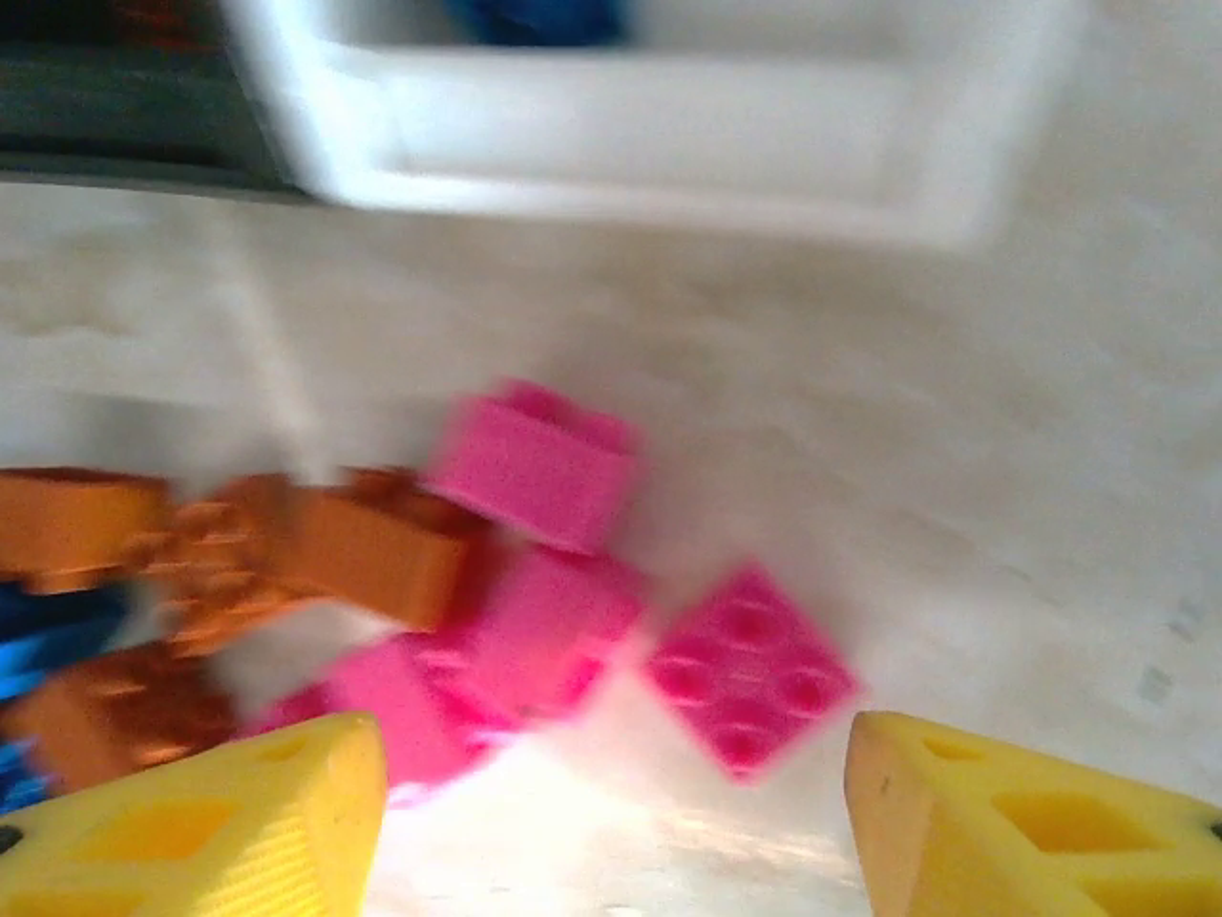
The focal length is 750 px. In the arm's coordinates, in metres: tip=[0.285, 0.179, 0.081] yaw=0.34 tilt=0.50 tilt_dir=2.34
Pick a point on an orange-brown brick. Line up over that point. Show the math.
Orange-brown brick: pixel (138, 707)
Where the gripper would land: (673, 653)
Gap right in the picture ≈ -0.119 m
Gap up in the picture ≈ -0.017 m
Picture right, in the arm's axes = (cos(yaw), sin(yaw)) = (cos(0.34), sin(0.34)) = (0.943, 0.333)
Picture up, in the arm's axes = (-sin(yaw), cos(yaw)) = (-0.333, 0.943)
Move = gap right × picture right + gap up × picture up = -0.119 × (0.943, 0.333) + (-0.017) × (-0.333, 0.943) = (-0.107, -0.056) m
New position = tip + move = (0.285, 0.179) + (-0.107, -0.056) = (0.178, 0.123) m
Length of the move = √((-0.107)² + (-0.056)²) = 0.121 m
Lined up before the move (within 0.02 m)? 0.121 ≥ 0.02, so no
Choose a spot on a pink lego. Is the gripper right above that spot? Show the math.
Pink lego: pixel (749, 673)
Where the gripper would land: (673, 653)
Gap right in the picture ≈ 0.014 m
Gap up in the picture ≈ -0.004 m
Picture right, in the arm's axes = (cos(yaw), sin(yaw)) = (cos(0.34), sin(0.34)) = (0.943, 0.333)
Picture up, in the arm's axes = (-sin(yaw), cos(yaw)) = (-0.333, 0.943)
Move = gap right × picture right + gap up × picture up = 0.014 × (0.943, 0.333) + (-0.004) × (-0.333, 0.943) = (0.015, 0.001) m
New position = tip + move = (0.285, 0.179) + (0.015, 0.001) = (0.300, 0.180) m
Length of the move = √(0.015² + 0.001²) = 0.015 m
Lined up (within 0.02 m)? 0.015 < 0.02, so yes
